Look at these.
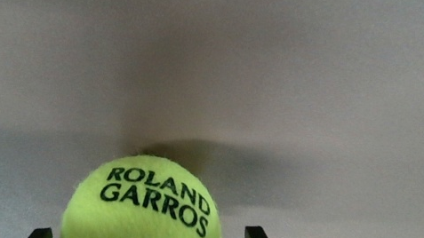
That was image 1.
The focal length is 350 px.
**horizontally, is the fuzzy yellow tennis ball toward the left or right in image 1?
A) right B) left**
B)

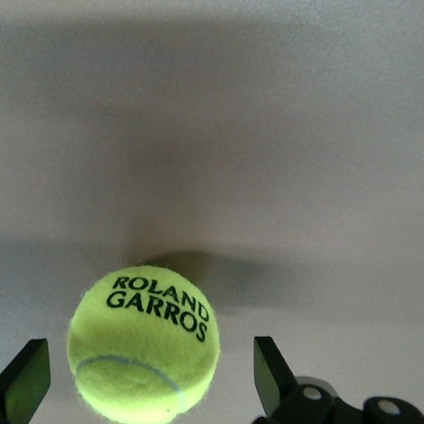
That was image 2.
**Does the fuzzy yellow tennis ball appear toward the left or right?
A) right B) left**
B)

